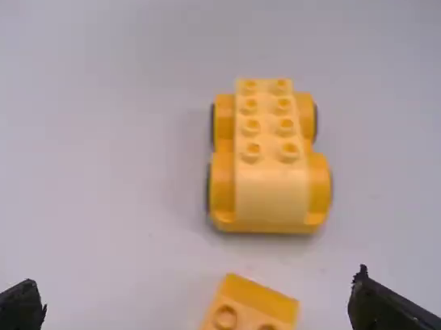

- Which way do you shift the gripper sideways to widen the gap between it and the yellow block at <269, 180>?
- Left
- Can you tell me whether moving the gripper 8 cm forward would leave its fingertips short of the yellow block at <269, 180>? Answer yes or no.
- No
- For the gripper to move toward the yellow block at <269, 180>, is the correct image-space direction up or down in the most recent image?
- Up
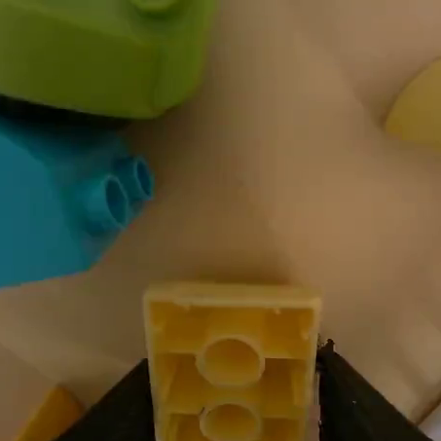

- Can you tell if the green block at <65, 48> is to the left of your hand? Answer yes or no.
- Yes
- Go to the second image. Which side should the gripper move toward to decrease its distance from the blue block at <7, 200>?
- Left
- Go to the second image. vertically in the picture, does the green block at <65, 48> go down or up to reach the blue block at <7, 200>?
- Down
